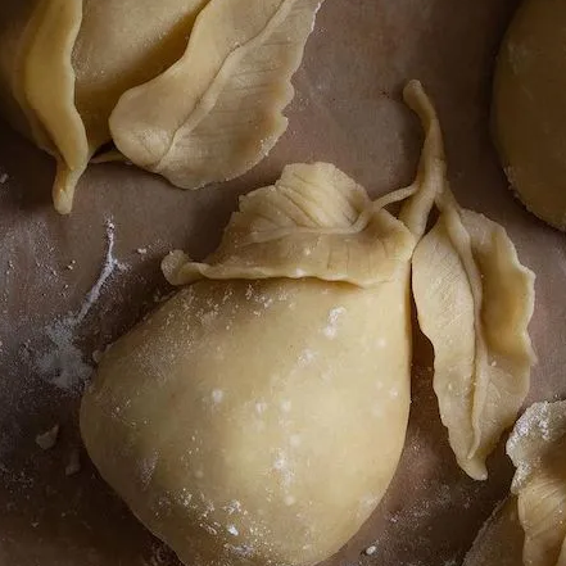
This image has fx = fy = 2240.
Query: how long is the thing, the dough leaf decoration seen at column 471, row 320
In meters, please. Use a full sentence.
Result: At its longest, the dough leaf decoration seen at column 471, row 320 measures roughly 0.098 m.
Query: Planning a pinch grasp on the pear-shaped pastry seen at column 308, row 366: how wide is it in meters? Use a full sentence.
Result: A grasp on the pear-shaped pastry seen at column 308, row 366 requires a jaw opening of about 0.069 m.
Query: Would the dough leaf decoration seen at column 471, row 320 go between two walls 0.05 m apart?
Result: yes
